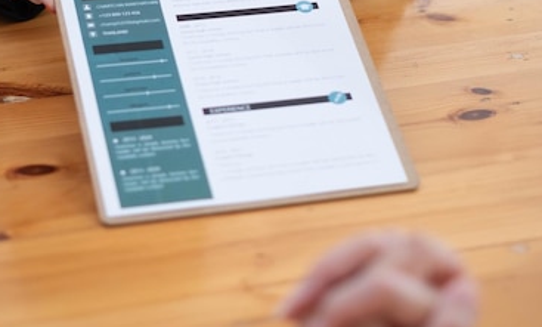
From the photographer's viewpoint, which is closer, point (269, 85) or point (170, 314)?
point (170, 314)

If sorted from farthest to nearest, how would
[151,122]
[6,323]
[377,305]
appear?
[151,122], [6,323], [377,305]

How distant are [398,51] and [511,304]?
341 mm

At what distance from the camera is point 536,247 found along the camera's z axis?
80cm

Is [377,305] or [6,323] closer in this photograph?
[377,305]

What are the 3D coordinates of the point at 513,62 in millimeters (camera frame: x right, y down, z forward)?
(217, -90, 1015)

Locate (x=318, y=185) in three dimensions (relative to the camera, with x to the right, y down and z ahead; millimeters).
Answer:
(35, 16, 834)

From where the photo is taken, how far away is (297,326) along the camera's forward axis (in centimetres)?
61

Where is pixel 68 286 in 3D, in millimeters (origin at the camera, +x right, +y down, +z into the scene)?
(-136, 82, 742)

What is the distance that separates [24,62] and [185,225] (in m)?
0.28

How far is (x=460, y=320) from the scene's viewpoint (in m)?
0.55

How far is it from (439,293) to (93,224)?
0.32m

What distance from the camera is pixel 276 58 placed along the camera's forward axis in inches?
35.7

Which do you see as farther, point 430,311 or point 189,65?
point 189,65

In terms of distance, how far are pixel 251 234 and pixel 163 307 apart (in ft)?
0.32

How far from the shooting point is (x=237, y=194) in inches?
32.2

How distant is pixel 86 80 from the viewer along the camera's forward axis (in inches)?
34.1

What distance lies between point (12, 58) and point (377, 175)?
0.36 m

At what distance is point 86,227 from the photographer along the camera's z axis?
0.80 m

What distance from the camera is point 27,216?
808mm

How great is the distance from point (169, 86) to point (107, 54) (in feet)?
0.19

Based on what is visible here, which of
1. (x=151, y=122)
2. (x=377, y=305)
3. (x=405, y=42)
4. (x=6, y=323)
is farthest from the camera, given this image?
(x=405, y=42)

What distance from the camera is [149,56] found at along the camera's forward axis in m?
0.89
